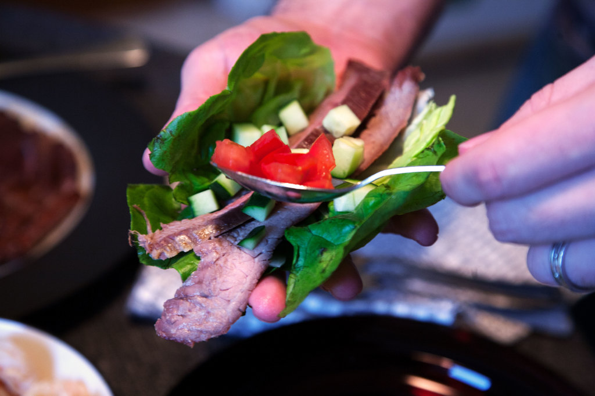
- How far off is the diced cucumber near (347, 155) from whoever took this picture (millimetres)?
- 294 millimetres.
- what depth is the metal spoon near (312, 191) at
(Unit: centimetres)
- 24.9 centimetres.
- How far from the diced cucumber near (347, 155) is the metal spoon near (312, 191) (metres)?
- 0.053 metres.
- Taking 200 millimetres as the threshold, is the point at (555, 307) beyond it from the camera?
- Yep.
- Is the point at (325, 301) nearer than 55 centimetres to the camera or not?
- Yep.
